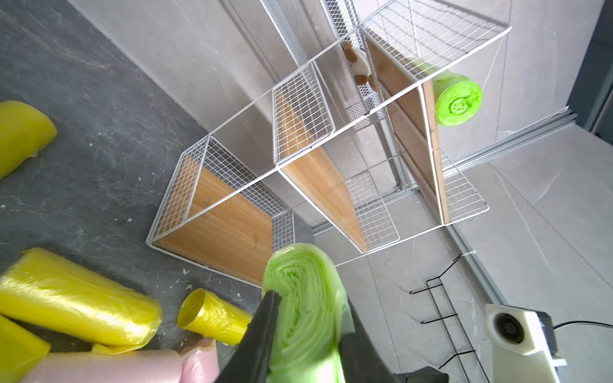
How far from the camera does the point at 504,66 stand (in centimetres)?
55.6

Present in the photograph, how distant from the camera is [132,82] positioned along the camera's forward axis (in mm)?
415

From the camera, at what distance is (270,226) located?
61.6 cm

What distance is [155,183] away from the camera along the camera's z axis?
1.219 ft

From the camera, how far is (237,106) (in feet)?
1.828

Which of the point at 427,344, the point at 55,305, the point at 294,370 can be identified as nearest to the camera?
the point at 294,370

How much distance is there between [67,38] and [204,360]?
0.502 m

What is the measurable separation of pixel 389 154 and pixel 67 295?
29.51 inches

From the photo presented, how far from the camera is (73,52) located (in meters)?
0.338

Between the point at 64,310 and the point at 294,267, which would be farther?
the point at 64,310

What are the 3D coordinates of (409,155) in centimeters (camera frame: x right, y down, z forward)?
(20.0, -5.0, 41.4)

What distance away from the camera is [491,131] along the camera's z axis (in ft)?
2.292

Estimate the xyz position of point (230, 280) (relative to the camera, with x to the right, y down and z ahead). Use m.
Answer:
(-0.151, 0.182, 0.428)

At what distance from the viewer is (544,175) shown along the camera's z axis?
0.635 m

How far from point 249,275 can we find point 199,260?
4.95 inches

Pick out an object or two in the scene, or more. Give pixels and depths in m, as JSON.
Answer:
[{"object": "lime green roll", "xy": [304, 278], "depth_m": 0.091}]

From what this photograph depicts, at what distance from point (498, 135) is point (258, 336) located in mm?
939

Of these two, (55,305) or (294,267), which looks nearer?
(294,267)
